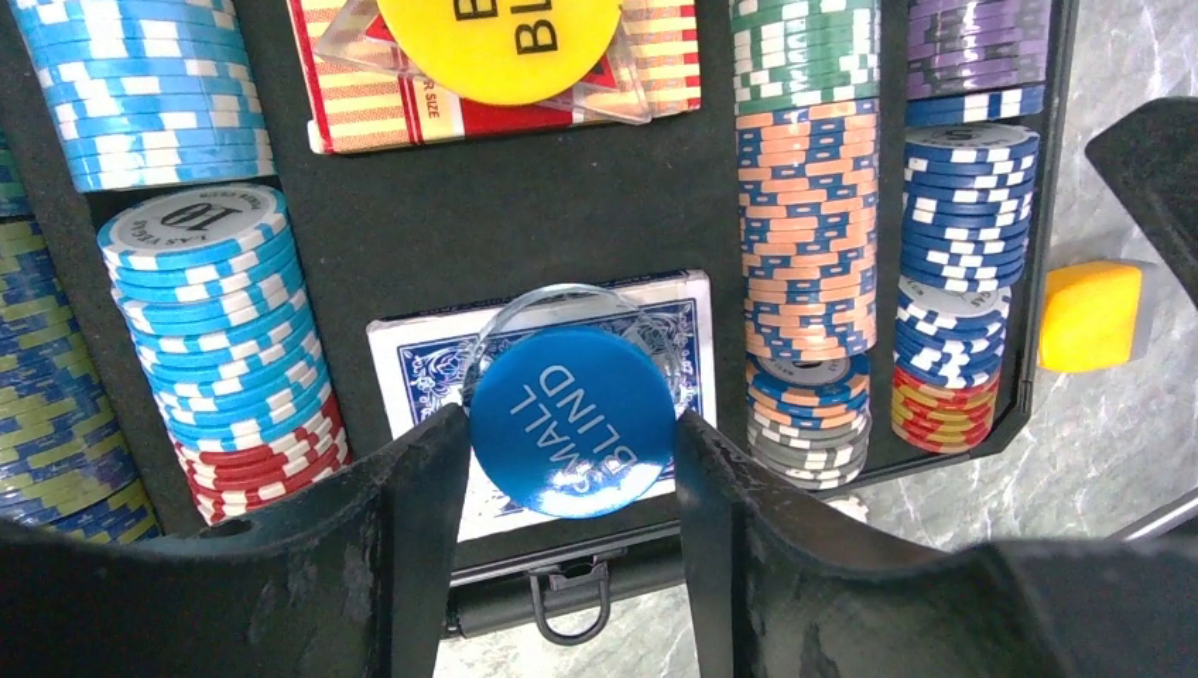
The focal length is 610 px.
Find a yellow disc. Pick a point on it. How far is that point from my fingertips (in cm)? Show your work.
Where the fingertips would meet: at (572, 414), depth ≈ 14.9 cm
Yellow disc: at (509, 50), depth ≈ 12.2 cm
Ahead = object depth − fingertip depth = 12.2 − 14.9 = -2.7 cm
Right of the fingertips ≈ -1.2 cm
Down from the fingertips ≈ -7.6 cm
Total distance = √(ahead² + right² + down²) = √((-2.7)² + (-1.2)² + (-7.6)²) = 8.2 cm
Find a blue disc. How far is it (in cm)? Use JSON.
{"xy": [571, 465], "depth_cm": 14.8}
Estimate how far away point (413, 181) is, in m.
0.148
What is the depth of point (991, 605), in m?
0.036
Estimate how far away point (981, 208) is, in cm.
16.8
